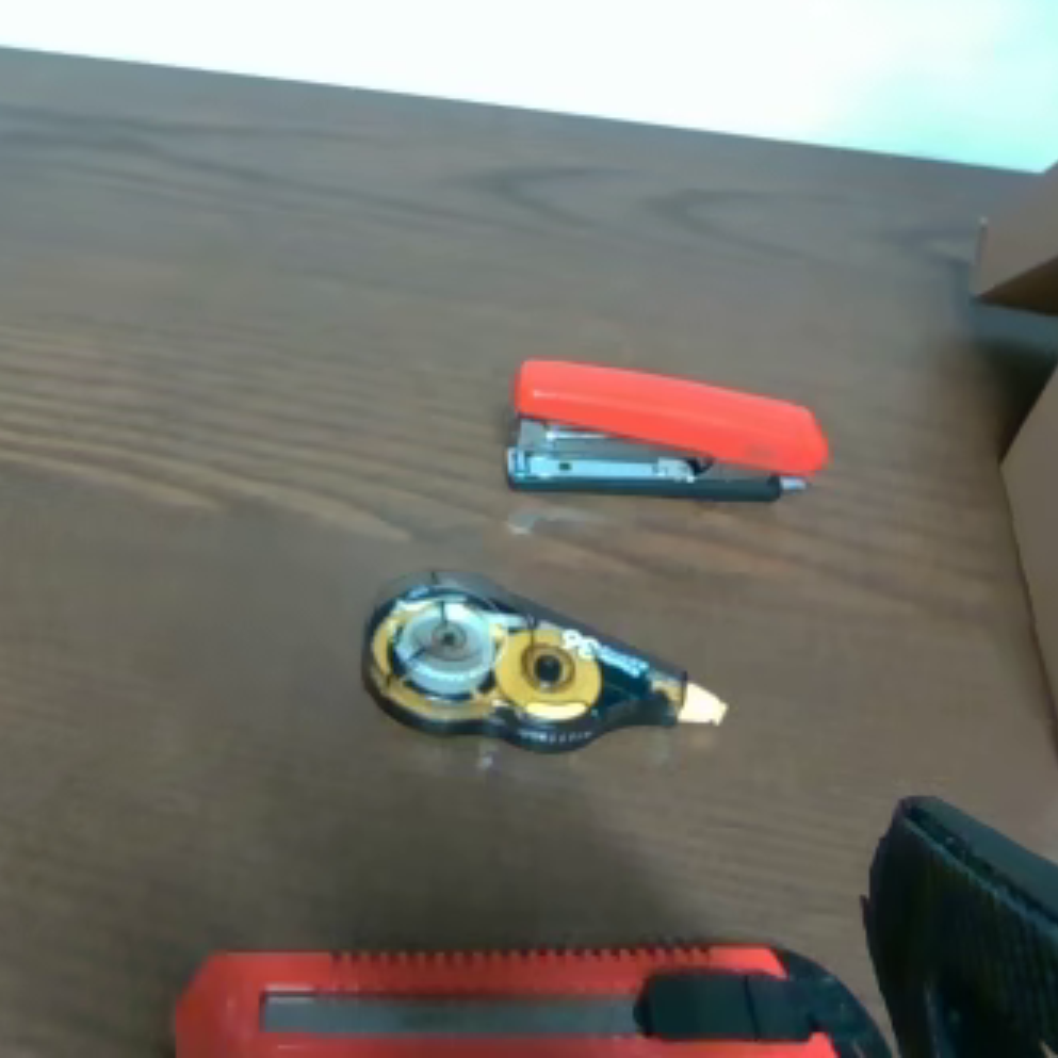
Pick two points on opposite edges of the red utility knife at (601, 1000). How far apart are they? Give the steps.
Real size ≈ 14.4 cm
Endpoints: (180, 1000), (858, 1000)
Size in the image = 858 − 180 = 678 px
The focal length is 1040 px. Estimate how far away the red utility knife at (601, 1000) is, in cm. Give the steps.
Distance = focal length × real size / size in the image = 1040 × 14.4 / 678 = 22.1 cm
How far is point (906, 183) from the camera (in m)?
0.54
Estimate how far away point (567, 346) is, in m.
0.41
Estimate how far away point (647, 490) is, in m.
0.34
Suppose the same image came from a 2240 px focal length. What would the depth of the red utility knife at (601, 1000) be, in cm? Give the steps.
Distance = focal length × real size / size in the image = 2240 × 14.4 / 678 = 47.6 cm
